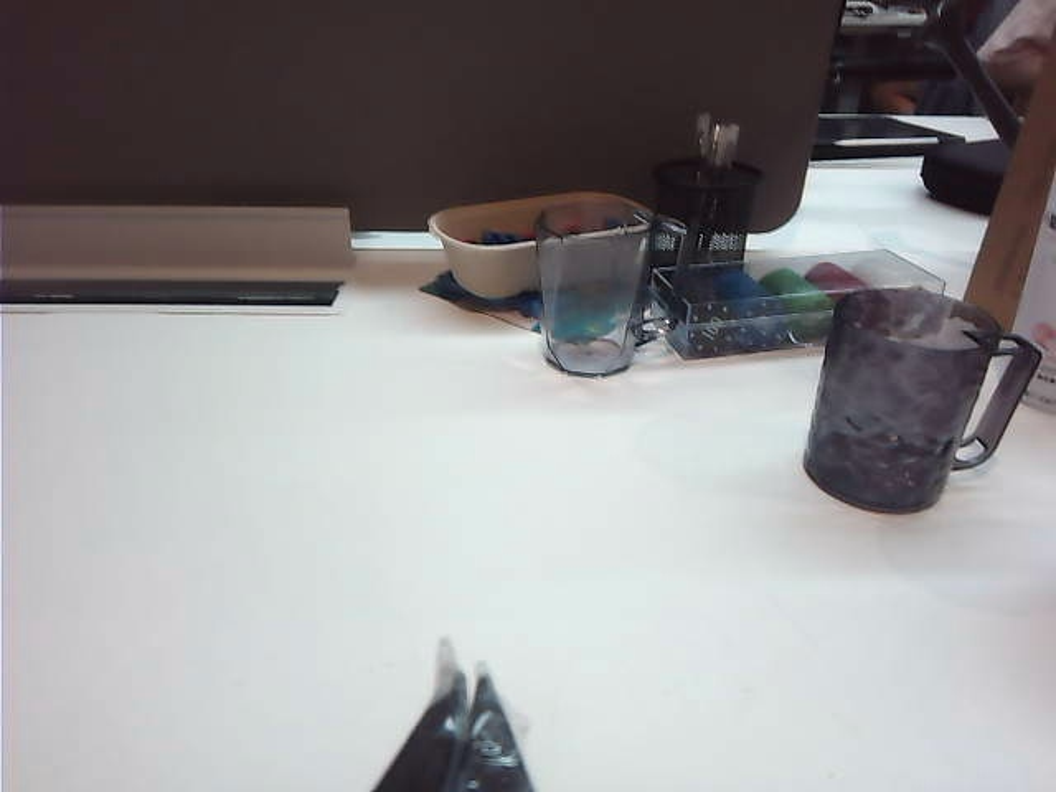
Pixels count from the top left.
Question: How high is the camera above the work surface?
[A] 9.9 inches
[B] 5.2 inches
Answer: A

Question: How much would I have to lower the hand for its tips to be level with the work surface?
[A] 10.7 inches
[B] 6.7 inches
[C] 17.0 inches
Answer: B

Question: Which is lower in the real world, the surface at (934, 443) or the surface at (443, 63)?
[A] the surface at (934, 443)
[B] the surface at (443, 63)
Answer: A

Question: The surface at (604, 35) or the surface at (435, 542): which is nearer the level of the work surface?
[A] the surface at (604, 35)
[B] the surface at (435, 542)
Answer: B

